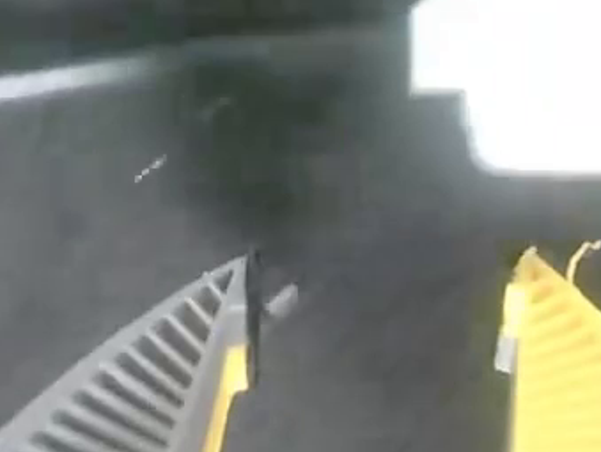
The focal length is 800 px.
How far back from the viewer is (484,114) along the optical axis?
0.12m

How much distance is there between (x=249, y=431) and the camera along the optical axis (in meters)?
0.16

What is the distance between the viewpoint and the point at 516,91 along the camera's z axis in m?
0.12

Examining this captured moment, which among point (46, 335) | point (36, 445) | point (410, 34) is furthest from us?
point (46, 335)

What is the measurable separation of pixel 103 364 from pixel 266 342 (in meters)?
0.05

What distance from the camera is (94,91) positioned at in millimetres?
126

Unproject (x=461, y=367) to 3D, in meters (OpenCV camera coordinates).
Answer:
(0.030, 0.026, 0.148)

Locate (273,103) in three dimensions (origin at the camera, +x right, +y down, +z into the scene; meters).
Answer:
(-0.004, -0.019, 0.125)

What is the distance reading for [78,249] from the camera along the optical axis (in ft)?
0.46

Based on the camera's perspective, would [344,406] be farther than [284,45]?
Yes

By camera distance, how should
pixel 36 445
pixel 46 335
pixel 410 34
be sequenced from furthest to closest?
pixel 46 335 > pixel 410 34 > pixel 36 445

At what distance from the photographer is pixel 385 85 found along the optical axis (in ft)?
0.41

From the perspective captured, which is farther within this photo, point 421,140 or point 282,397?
point 282,397

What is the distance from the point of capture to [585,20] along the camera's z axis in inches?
4.61

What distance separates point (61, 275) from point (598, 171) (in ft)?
0.30

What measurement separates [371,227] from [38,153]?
5.5 centimetres

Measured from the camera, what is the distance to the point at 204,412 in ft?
0.34

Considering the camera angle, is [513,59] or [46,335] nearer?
[513,59]

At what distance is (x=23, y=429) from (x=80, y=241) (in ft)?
0.17

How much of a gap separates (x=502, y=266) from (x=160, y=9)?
0.231 ft

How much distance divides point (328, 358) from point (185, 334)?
0.04 meters

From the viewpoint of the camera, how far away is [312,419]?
0.16 m

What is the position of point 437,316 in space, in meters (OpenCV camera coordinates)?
(0.024, 0.016, 0.143)
